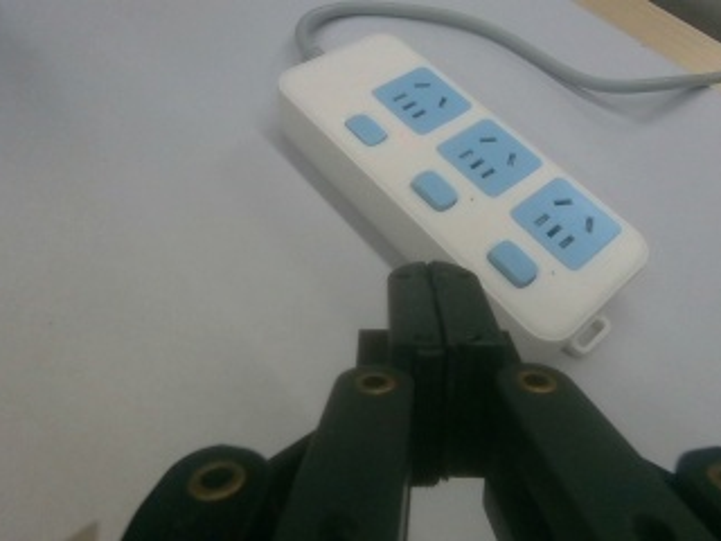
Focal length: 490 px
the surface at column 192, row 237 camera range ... 8.2 inches.
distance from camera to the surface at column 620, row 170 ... 9.8 inches.
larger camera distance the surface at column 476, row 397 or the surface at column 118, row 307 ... The surface at column 118, row 307.
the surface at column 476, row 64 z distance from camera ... 11.2 inches.
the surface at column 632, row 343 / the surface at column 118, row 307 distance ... 8.1 inches.
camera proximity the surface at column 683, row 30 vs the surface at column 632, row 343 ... The surface at column 632, row 343.
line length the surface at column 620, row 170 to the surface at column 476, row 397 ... 8.6 inches.
